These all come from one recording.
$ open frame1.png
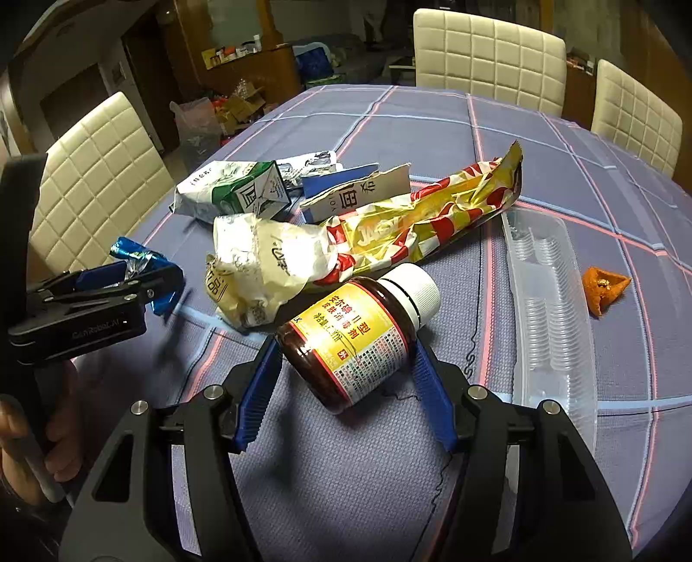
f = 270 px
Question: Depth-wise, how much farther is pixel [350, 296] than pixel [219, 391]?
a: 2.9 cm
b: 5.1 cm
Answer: a: 2.9 cm

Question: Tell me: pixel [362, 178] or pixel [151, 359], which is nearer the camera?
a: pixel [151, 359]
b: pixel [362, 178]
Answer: a: pixel [151, 359]

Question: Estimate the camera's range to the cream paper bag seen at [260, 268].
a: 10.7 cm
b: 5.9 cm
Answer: a: 10.7 cm

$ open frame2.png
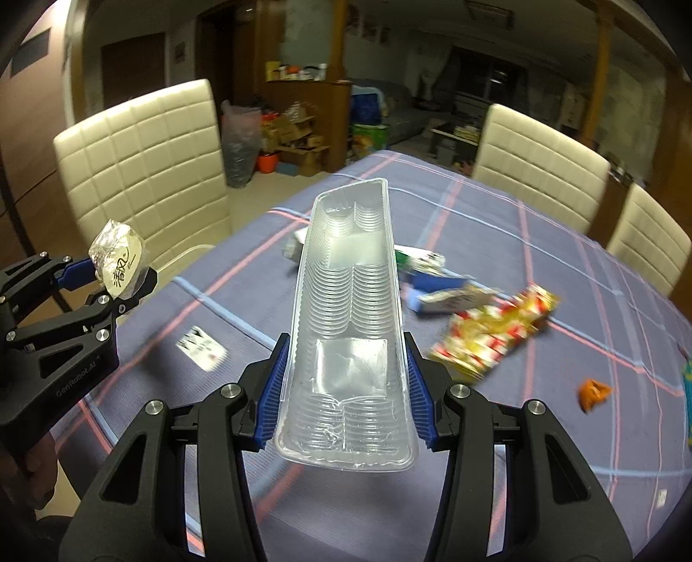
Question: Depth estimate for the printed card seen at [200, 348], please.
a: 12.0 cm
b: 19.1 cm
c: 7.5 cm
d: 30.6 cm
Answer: b: 19.1 cm

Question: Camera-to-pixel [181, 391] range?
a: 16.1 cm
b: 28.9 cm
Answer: a: 16.1 cm

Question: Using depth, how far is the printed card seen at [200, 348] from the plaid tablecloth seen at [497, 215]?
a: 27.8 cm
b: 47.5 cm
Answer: b: 47.5 cm

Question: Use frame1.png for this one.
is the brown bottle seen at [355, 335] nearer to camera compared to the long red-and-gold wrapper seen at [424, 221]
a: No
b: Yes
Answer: b: Yes

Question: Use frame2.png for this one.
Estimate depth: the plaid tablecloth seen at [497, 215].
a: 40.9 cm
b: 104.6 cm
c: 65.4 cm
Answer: a: 40.9 cm

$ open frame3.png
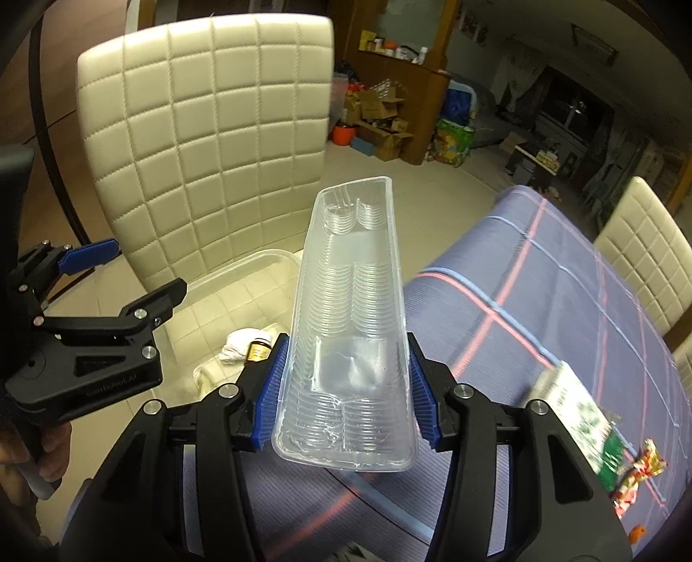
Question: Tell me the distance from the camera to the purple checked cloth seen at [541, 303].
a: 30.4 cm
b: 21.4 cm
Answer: b: 21.4 cm

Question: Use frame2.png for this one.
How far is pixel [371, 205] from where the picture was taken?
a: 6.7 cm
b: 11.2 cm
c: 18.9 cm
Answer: c: 18.9 cm

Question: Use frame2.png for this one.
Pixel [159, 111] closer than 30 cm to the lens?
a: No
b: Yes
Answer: a: No

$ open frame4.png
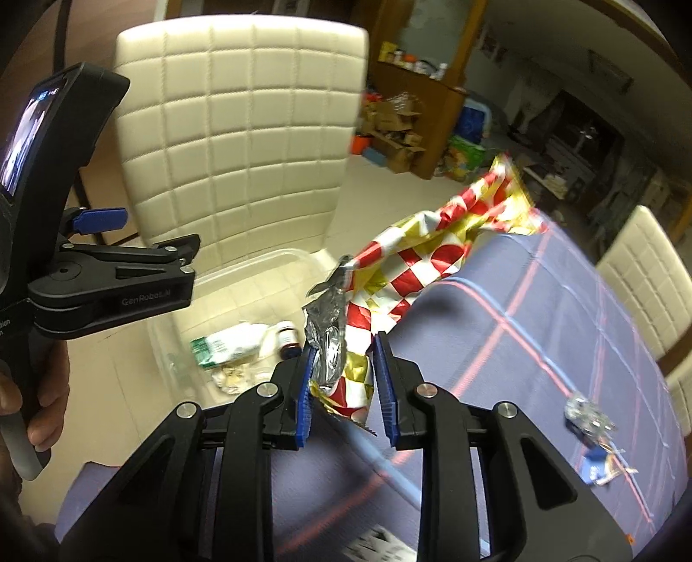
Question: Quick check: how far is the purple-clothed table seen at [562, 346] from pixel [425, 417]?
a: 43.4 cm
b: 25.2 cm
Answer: b: 25.2 cm

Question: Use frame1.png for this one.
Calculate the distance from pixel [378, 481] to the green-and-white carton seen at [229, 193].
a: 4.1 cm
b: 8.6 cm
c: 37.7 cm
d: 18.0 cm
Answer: d: 18.0 cm

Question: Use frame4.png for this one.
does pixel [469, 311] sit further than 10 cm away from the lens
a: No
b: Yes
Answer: b: Yes

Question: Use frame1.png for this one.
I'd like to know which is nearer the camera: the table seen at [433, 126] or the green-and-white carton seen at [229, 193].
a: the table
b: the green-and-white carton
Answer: b: the green-and-white carton

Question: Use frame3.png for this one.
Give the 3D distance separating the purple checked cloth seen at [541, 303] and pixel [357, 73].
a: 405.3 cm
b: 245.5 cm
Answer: b: 245.5 cm

